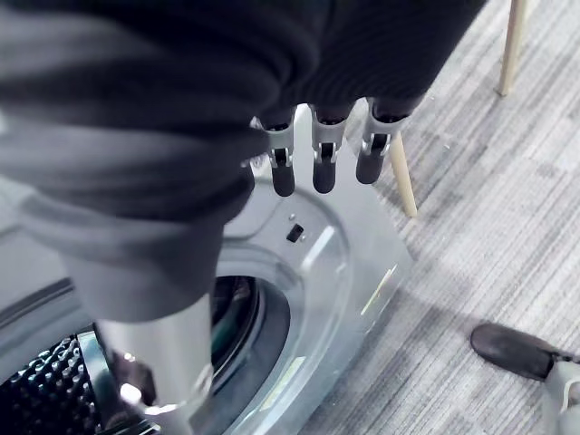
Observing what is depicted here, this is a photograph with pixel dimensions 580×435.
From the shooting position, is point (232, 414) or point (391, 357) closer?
point (232, 414)

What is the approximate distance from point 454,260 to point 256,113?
632 millimetres

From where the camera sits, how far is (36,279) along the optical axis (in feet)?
0.461

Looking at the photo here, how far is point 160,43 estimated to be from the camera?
1.65 inches

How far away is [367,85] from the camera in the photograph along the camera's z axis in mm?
80

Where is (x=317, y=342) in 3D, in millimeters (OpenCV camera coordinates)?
(56, 150, 387)

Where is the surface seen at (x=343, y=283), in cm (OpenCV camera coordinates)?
(8.4, 6.5, 35.7)

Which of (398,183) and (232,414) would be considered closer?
(232,414)

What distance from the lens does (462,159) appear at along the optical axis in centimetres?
62.4

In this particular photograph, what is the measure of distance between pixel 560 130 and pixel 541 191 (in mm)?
138

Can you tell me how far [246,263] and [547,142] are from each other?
68.7cm

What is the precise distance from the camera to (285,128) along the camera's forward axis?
14.1cm

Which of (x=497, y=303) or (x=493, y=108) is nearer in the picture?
(x=497, y=303)

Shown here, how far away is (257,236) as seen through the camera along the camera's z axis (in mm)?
227

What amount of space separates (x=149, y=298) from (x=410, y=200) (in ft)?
1.994

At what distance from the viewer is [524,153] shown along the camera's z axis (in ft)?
1.895

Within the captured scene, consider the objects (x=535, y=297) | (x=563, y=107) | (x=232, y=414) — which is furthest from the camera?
(x=563, y=107)

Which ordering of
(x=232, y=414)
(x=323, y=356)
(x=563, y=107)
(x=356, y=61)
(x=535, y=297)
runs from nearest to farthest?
(x=356, y=61) < (x=232, y=414) < (x=323, y=356) < (x=535, y=297) < (x=563, y=107)

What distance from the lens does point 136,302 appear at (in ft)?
0.210

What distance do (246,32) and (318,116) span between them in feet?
0.295

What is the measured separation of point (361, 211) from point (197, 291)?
0.883ft

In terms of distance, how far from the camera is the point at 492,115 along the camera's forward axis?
62.6cm

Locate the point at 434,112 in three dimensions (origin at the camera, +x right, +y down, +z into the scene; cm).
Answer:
(37.9, -28.4, 68.8)
